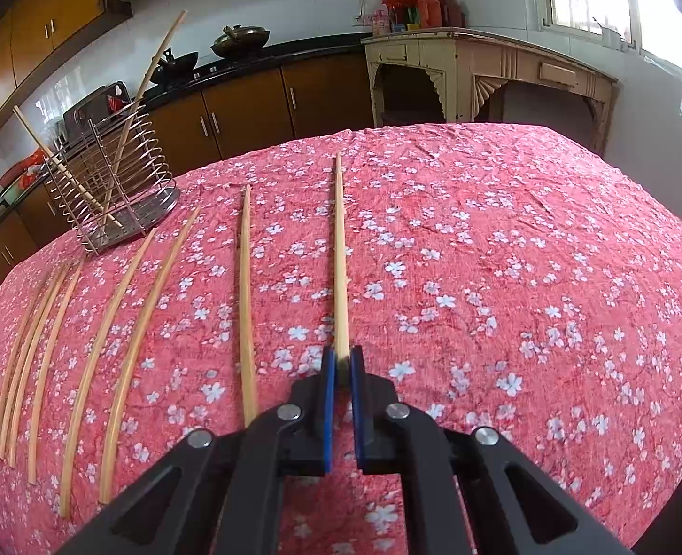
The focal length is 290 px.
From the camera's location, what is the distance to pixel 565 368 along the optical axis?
0.352 feet

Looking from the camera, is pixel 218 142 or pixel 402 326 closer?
pixel 402 326

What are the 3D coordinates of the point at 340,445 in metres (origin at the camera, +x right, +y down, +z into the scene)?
(0.000, 0.068, 0.103)

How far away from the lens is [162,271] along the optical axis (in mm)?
194

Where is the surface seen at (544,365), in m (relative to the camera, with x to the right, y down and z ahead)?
(0.100, 0.043, 0.112)

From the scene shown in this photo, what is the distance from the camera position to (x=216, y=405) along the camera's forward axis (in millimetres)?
119

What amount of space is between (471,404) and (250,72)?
1.400 m

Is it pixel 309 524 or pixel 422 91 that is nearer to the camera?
pixel 309 524

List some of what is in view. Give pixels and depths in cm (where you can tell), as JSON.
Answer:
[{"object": "table", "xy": [531, 261], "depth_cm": 16.1}, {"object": "wire holder", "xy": [109, 186]}]

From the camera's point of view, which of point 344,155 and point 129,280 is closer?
point 129,280

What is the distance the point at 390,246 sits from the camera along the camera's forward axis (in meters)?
0.185

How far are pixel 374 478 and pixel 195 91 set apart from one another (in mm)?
1451

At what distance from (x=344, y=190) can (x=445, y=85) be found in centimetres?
59.1

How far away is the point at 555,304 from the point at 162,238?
31.6 cm

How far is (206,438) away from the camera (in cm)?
6.0

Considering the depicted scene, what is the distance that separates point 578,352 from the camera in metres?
0.111

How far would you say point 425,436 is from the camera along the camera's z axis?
0.063m

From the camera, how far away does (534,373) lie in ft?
0.362
